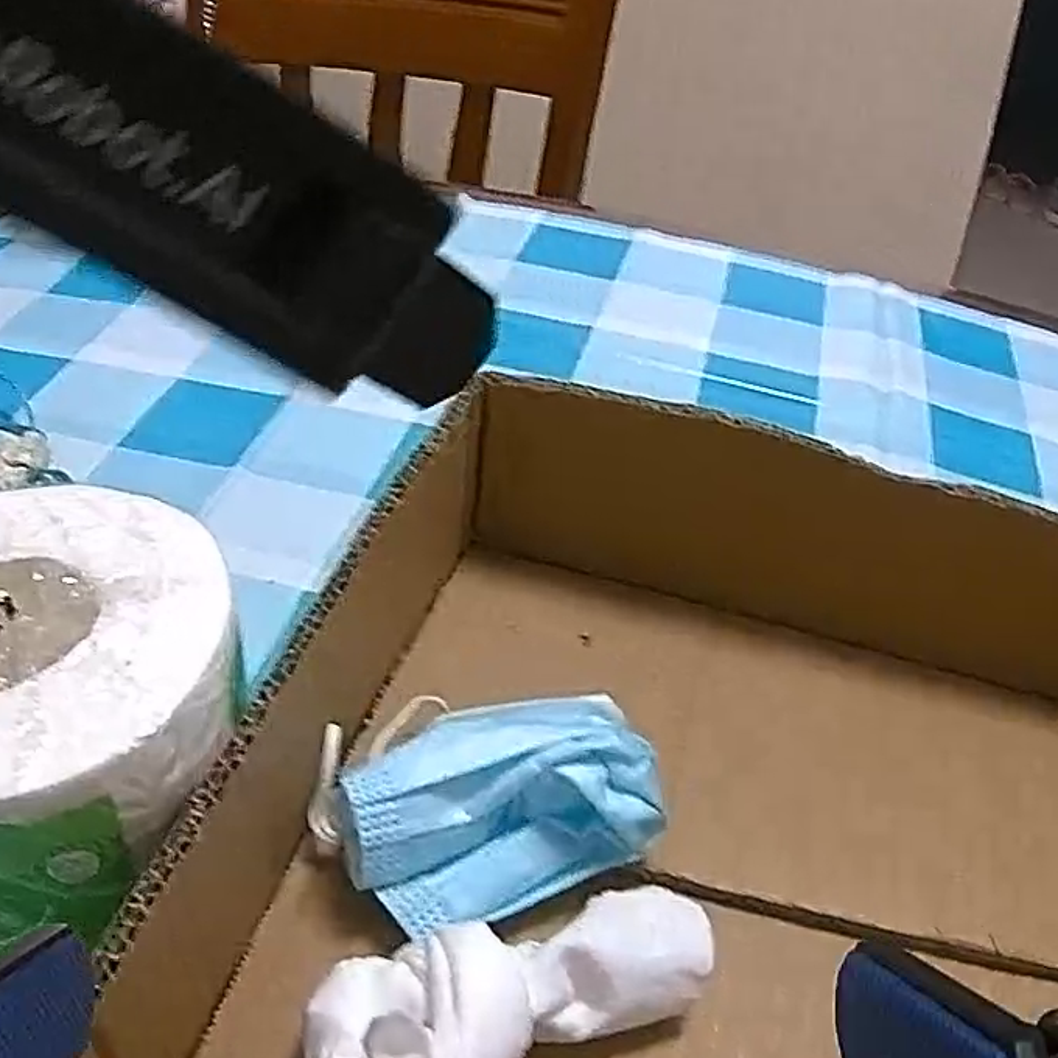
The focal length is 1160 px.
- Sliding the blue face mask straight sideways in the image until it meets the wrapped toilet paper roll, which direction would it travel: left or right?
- Left.
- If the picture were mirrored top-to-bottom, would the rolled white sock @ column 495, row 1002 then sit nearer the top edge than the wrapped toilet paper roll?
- Yes.
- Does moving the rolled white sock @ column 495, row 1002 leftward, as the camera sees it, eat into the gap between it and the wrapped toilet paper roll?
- Yes.
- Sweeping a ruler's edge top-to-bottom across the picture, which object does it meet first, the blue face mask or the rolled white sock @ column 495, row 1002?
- The blue face mask.
